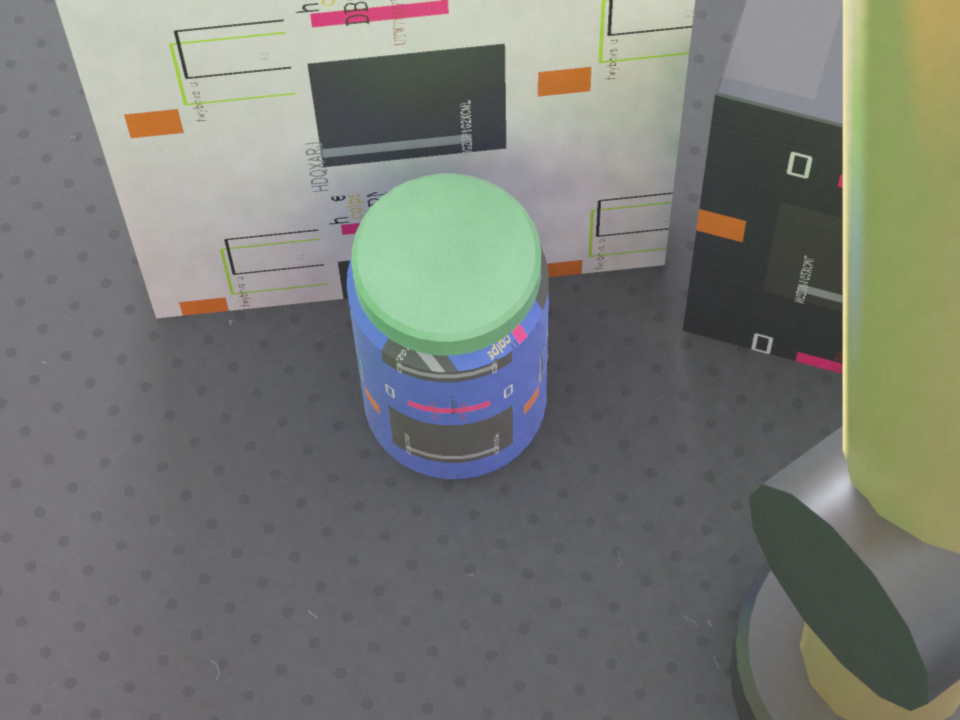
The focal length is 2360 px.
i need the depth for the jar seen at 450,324 79cm
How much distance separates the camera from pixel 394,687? 86cm
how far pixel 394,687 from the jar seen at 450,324 15cm
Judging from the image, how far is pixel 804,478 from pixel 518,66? 19cm
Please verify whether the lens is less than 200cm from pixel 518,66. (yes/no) yes
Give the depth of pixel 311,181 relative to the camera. 84cm
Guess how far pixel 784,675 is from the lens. 82cm
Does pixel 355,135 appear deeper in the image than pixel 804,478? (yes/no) yes
